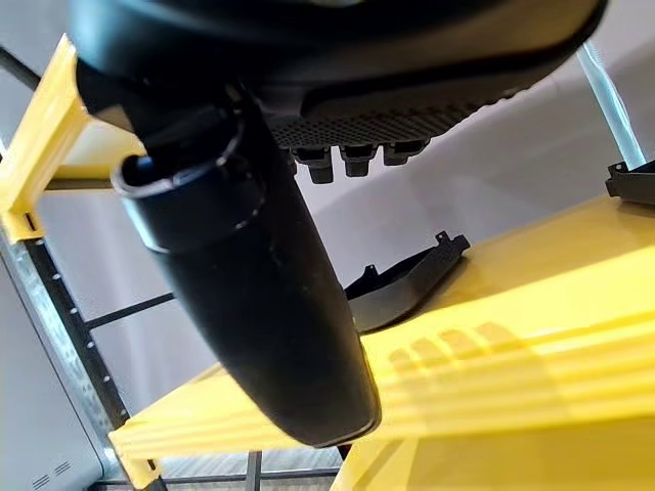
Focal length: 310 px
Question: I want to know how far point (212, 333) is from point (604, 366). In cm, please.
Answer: 16.4 cm.

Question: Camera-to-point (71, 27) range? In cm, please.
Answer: 4.5 cm.

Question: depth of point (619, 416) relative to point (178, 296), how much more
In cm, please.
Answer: 7.1 cm.

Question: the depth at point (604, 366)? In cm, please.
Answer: 13.4 cm.

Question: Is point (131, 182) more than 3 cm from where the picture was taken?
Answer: Yep.

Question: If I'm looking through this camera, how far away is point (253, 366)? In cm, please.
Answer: 7.0 cm.

